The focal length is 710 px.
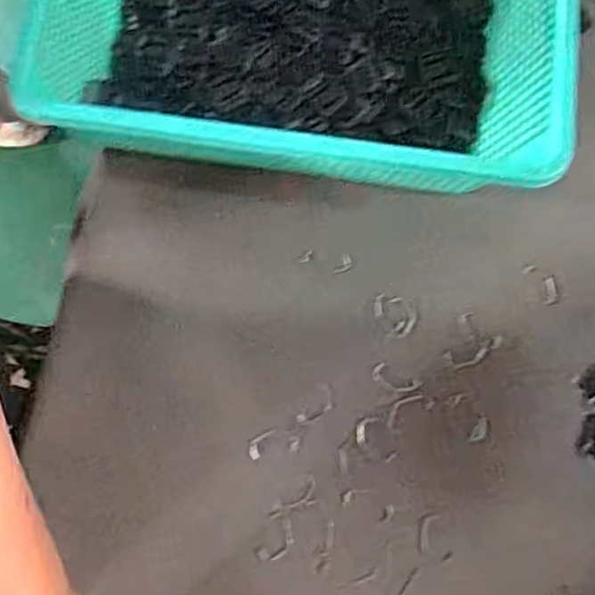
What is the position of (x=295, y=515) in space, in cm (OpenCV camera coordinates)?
(-0.4, 15.9, 54.4)

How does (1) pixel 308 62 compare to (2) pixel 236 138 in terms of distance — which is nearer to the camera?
(2) pixel 236 138

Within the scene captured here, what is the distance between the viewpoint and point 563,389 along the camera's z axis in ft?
1.897

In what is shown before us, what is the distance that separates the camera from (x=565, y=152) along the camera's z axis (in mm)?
492

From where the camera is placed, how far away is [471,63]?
1.961 feet

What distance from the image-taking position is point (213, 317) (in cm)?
57.8

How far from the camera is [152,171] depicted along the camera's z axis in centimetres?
57.7

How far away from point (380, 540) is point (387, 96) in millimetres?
344

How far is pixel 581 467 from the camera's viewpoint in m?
0.568

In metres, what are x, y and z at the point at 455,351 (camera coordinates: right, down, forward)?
(0.120, 0.040, 0.577)

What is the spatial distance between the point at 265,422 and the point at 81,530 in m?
0.156

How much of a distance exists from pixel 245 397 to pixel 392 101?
0.268 m

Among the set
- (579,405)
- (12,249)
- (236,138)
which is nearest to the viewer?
(236,138)

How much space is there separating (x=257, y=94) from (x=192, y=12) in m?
0.096

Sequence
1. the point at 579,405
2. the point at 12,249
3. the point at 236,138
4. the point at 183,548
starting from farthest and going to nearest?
the point at 12,249 > the point at 579,405 > the point at 183,548 > the point at 236,138

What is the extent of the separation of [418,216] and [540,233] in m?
0.099

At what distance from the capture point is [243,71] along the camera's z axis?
575mm

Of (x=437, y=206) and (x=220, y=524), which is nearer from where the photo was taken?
(x=220, y=524)

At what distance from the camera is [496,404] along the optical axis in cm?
57.0

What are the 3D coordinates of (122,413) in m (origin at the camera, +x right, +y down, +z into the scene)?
(-0.138, 0.089, 0.555)

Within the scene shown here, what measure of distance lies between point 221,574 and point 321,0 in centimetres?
46.2

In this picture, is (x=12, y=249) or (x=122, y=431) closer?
(x=122, y=431)

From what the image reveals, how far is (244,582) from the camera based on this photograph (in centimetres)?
52.7
